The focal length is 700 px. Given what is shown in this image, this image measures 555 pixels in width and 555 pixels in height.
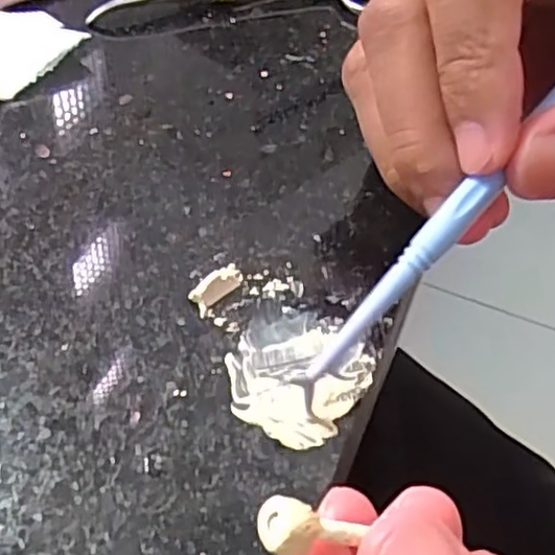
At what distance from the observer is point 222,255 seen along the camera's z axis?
0.555 ft

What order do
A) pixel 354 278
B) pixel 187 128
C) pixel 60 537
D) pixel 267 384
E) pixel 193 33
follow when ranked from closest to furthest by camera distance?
1. pixel 60 537
2. pixel 267 384
3. pixel 354 278
4. pixel 187 128
5. pixel 193 33

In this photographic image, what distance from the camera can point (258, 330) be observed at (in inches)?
6.09

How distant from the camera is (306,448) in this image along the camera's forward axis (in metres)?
0.136

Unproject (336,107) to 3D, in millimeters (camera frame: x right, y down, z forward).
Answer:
(18, -54, 218)

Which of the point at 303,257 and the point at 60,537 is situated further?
the point at 303,257

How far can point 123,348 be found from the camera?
147mm

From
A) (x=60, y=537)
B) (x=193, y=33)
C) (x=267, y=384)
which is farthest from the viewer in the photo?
(x=193, y=33)

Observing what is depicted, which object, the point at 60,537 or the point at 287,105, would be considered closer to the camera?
the point at 60,537

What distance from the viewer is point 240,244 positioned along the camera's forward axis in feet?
0.566

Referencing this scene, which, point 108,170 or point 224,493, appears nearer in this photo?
point 224,493

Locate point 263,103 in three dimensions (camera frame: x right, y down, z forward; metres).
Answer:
(-0.005, -0.055, 0.216)

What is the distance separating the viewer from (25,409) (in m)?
0.136

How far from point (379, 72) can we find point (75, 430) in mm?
97

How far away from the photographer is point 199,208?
180 millimetres

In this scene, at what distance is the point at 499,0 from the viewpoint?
0.130 m

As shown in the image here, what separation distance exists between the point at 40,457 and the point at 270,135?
115 mm

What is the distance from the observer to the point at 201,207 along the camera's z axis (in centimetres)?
18.1

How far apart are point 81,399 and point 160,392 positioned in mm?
16

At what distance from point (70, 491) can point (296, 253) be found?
7.7cm

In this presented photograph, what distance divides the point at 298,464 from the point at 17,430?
0.177 feet

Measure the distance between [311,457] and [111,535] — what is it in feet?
0.128

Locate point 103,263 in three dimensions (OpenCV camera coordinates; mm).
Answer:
(-41, -3, 163)
